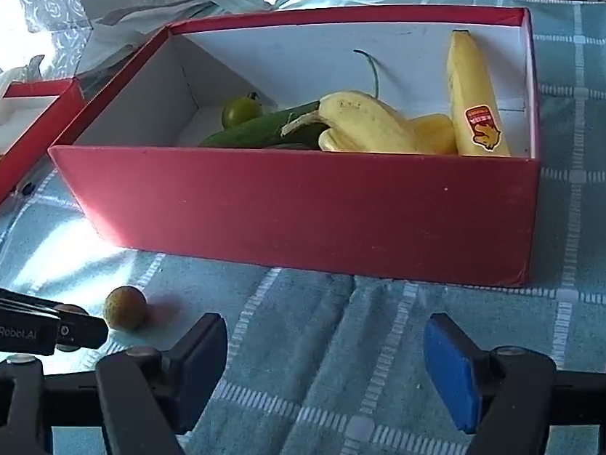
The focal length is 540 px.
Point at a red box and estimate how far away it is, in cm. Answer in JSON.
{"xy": [418, 217], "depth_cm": 27.6}
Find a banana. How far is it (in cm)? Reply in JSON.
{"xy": [478, 126], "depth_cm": 34.4}
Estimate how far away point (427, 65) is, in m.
0.414
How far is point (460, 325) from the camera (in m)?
0.291
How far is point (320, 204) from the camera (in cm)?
29.1
